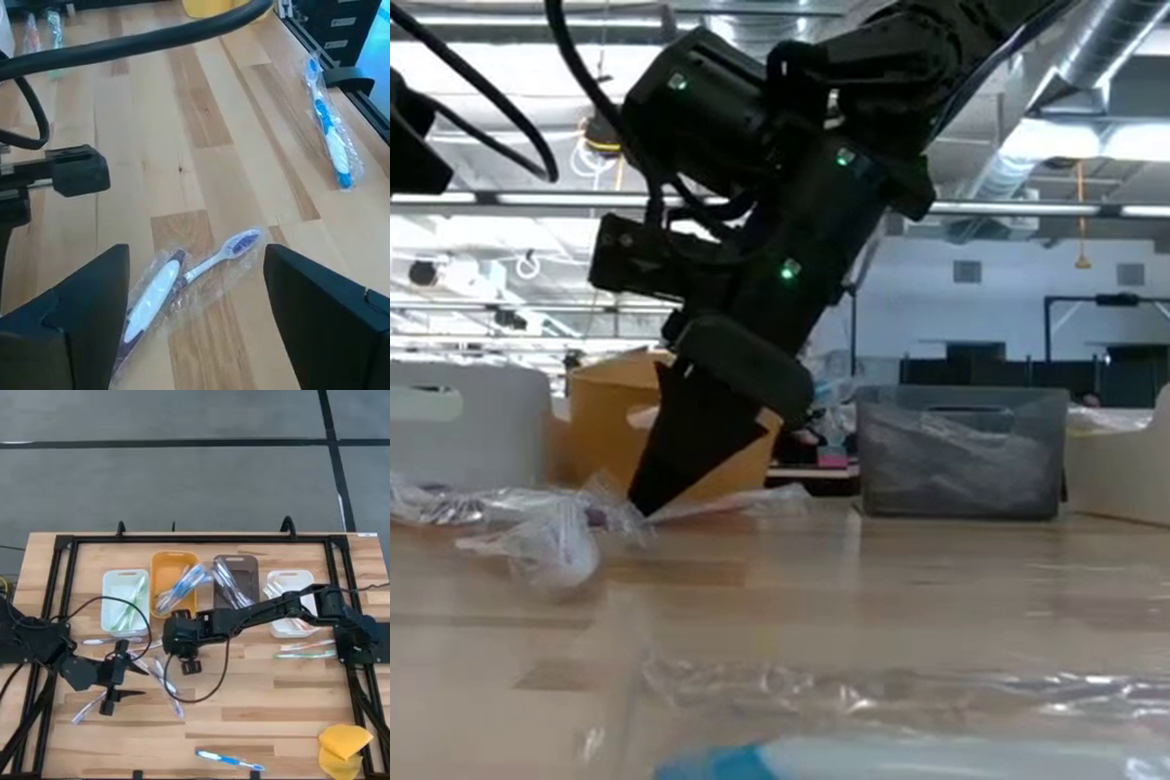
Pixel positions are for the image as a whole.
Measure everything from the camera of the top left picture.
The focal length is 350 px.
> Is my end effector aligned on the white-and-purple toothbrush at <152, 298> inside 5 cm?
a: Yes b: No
b: No
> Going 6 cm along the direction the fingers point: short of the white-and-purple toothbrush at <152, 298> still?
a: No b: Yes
b: Yes
